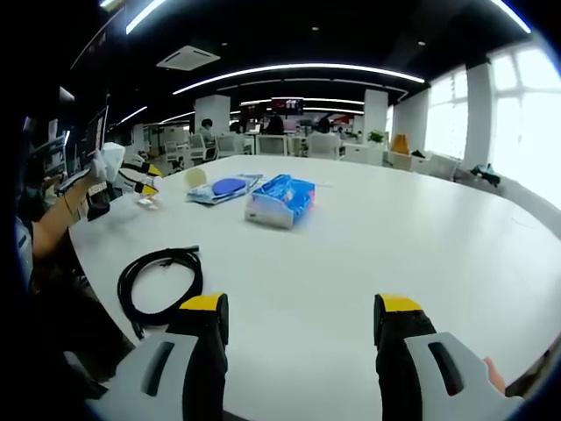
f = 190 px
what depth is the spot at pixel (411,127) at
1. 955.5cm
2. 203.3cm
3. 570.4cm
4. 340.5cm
4. 340.5cm
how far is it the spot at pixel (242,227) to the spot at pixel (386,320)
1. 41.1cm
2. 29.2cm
2. 29.2cm
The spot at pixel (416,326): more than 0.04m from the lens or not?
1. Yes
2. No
1. Yes
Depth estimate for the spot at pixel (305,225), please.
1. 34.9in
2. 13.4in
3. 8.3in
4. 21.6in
2. 13.4in
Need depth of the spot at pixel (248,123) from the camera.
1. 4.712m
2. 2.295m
1. 4.712m
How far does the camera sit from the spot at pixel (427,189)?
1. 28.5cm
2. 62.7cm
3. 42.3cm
2. 62.7cm
